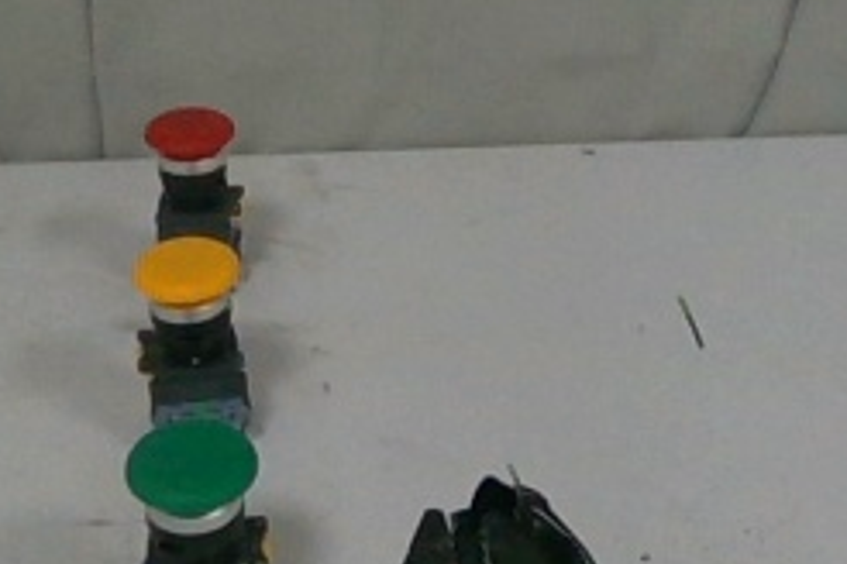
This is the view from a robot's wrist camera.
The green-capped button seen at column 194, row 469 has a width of 3.6 cm.
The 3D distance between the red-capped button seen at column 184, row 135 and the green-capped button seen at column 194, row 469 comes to 21.1 cm.
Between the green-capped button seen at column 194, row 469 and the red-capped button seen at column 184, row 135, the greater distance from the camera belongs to the red-capped button.
